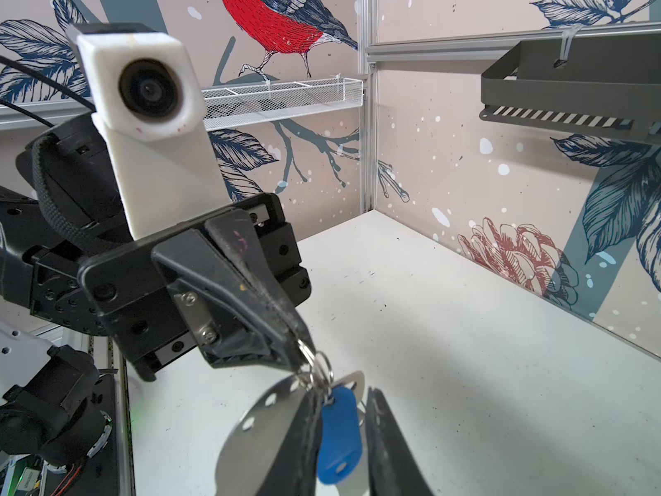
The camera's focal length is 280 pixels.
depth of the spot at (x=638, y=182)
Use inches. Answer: 16.3 in
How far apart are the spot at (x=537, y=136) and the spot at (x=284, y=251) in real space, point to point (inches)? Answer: 22.1 in
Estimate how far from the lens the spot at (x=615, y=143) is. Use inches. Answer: 16.5 in
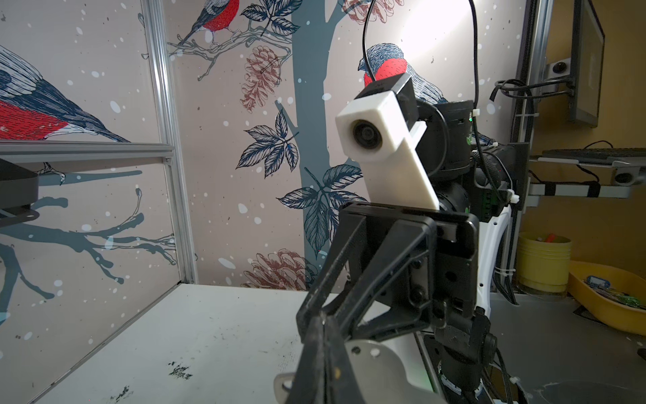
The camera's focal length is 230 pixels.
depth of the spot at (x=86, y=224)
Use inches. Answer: 20.5 in
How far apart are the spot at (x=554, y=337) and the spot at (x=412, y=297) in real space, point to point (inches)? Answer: 25.4 in
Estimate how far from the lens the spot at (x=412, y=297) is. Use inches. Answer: 5.6 in
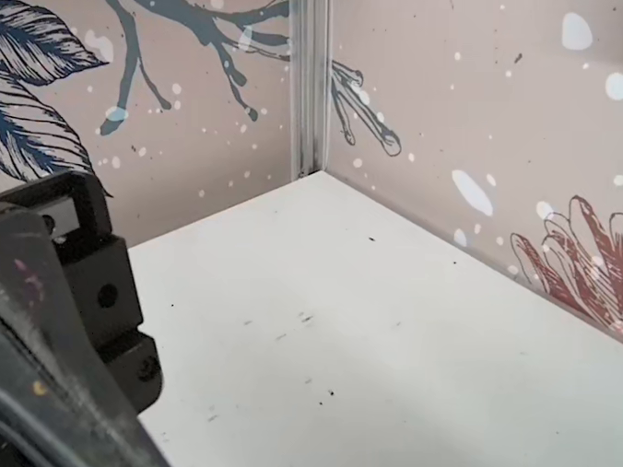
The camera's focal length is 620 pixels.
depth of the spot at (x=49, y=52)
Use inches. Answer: 26.5 in
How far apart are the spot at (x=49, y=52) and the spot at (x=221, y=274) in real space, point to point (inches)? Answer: 12.2 in
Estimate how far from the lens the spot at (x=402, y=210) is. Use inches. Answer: 34.2 in
